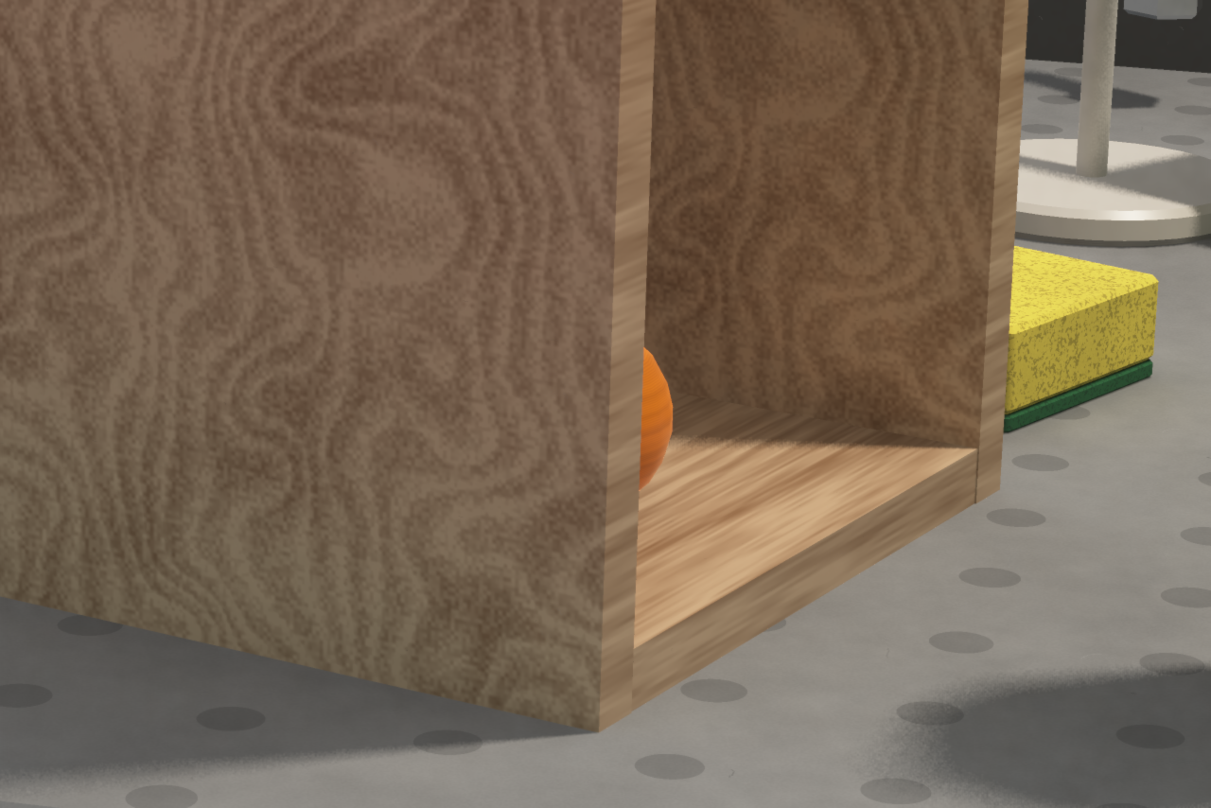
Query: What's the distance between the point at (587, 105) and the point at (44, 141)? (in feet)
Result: 0.6
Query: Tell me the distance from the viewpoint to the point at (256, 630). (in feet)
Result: 4.0
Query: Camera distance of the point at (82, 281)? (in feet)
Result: 4.0
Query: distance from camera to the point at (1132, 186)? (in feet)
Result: 5.7
